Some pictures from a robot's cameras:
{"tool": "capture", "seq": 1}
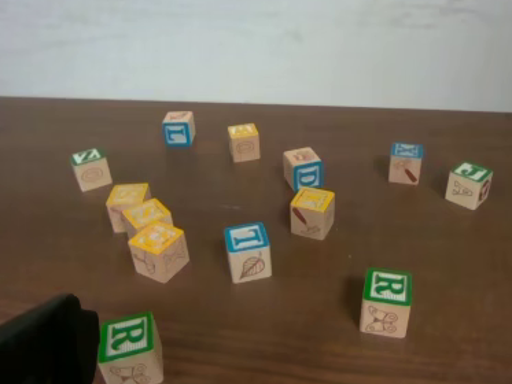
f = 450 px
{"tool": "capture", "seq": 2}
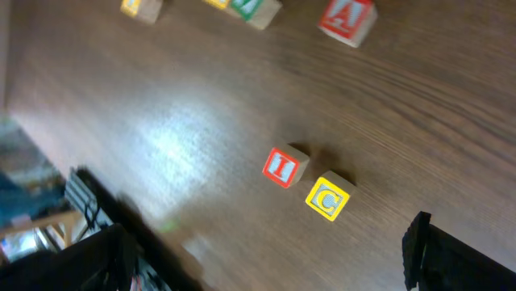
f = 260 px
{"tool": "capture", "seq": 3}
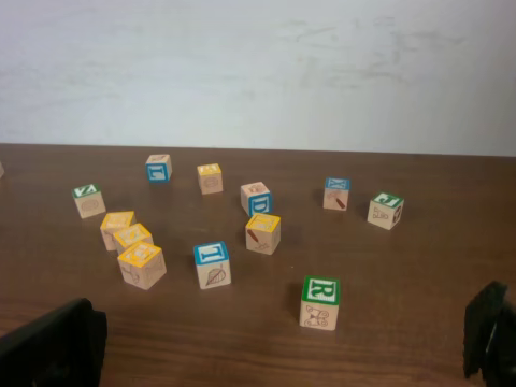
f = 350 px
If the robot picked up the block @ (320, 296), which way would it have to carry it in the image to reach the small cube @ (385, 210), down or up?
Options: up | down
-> up
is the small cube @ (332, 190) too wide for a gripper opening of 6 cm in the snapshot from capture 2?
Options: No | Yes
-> No
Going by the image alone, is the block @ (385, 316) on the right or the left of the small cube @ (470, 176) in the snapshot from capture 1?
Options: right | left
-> left
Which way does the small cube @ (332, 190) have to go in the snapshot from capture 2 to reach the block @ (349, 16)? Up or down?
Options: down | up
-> up
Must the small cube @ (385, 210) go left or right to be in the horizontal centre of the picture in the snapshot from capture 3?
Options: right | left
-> left
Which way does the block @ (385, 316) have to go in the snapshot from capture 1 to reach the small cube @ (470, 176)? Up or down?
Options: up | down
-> up
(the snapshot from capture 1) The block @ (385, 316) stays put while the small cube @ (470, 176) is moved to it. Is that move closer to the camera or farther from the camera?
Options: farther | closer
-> closer
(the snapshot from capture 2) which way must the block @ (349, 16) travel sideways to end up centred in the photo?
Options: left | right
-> left
